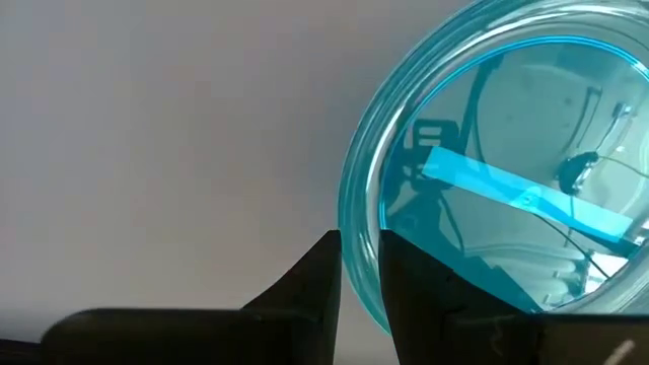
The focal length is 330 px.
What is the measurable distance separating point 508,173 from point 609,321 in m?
0.107

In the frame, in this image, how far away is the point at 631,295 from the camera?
14.4cm

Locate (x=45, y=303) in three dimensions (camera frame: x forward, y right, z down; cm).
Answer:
(15.2, -13.2, 5.5)

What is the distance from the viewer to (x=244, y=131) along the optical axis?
126mm

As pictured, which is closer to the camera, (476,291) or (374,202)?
(476,291)

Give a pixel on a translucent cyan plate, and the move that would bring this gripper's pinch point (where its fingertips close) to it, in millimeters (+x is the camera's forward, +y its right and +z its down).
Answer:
(508, 152), offset (19, 61, -32)

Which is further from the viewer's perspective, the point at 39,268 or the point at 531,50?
the point at 39,268

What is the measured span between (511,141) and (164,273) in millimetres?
157

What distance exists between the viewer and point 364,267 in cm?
13.2

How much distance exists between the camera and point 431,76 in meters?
0.119

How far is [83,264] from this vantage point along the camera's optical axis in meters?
0.145

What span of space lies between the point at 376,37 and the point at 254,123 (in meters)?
0.055

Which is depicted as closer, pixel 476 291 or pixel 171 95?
pixel 476 291

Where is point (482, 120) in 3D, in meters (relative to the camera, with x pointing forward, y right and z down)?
(0.126, 0.060, -0.025)

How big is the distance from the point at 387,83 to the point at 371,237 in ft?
0.194

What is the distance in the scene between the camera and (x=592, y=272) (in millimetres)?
143

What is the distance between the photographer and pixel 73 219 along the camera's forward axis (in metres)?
0.138

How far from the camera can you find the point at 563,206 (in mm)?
135
